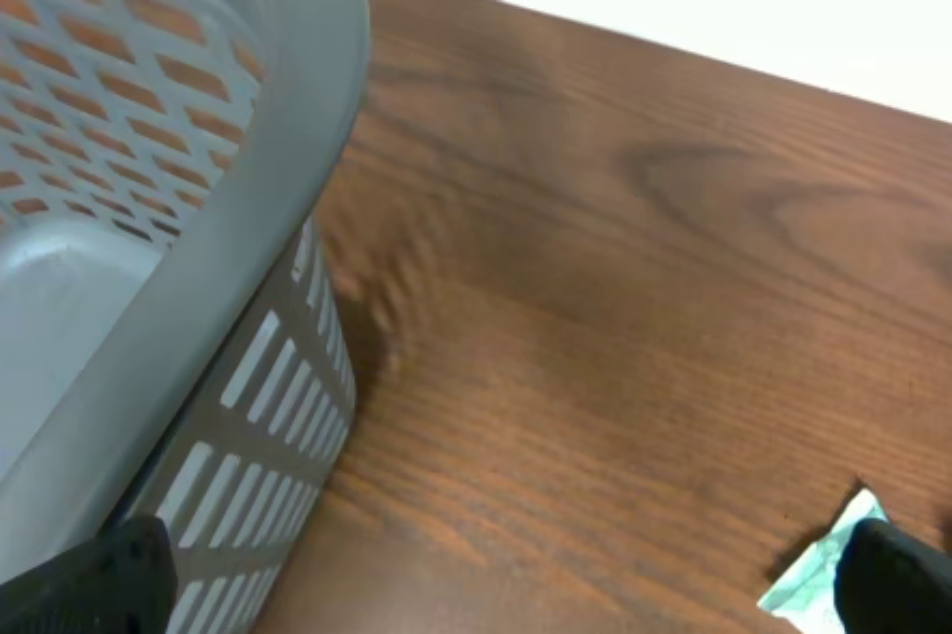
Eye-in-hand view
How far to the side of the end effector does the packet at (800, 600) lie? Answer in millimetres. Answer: right 146 millimeters
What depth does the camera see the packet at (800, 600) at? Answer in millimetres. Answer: 338 millimeters
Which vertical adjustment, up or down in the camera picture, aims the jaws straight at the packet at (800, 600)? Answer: down
